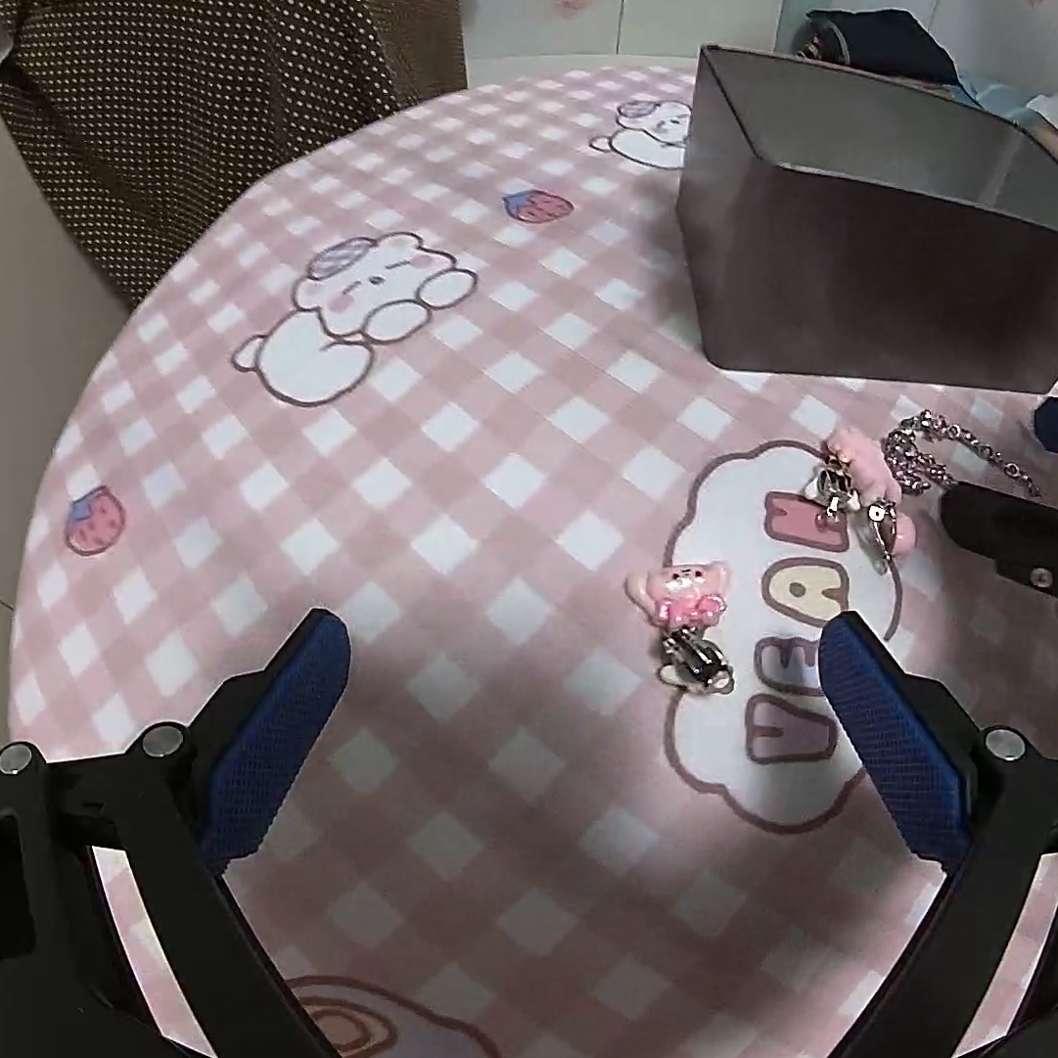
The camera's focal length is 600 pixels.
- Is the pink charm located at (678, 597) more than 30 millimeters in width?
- no
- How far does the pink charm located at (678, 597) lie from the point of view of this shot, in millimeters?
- Roughly 126 millimeters from the viewpoint.
